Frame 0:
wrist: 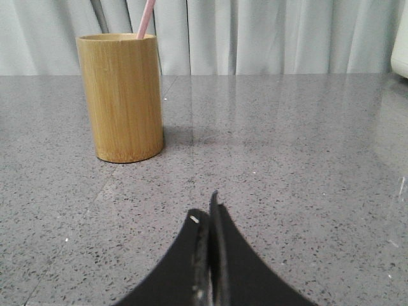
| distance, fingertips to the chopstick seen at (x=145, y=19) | 9.9 inches. |
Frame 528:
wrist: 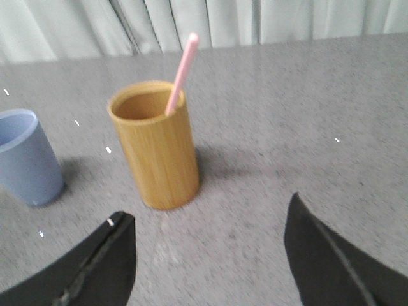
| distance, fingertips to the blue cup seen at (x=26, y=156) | 12.5 inches. |
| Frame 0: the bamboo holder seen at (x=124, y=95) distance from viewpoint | 12.6 inches. |
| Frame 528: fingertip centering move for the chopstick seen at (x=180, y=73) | 0.9 inches left, 1.3 inches up. |
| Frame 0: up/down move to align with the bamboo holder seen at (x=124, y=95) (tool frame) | 0.2 inches up. |
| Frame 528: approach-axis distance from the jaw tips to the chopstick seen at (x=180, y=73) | 7.2 inches. |
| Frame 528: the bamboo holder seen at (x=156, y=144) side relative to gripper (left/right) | Left. |
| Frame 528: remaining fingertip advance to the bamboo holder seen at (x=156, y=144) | 7.8 inches. |
